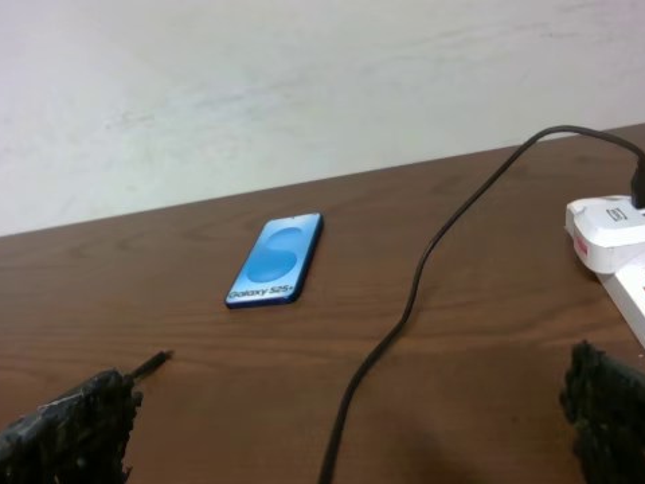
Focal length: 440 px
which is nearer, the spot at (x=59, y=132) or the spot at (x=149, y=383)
The spot at (x=149, y=383)
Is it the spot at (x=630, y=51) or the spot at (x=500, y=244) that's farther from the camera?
The spot at (x=630, y=51)
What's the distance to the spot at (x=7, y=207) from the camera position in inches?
29.9 inches
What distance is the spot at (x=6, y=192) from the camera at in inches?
29.1 inches
